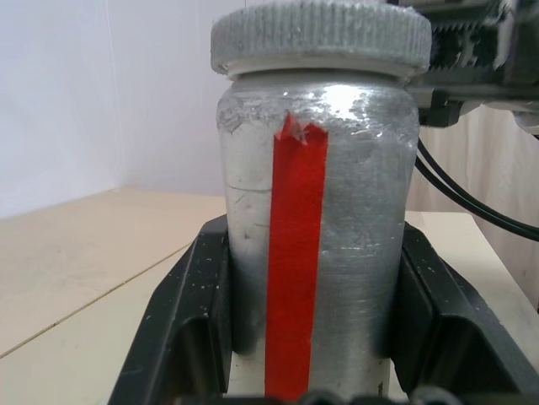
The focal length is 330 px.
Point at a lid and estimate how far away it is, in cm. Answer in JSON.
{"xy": [321, 38], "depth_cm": 5.5}
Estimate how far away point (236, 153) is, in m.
0.065
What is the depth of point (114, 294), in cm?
33.5
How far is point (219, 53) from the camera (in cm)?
6.4
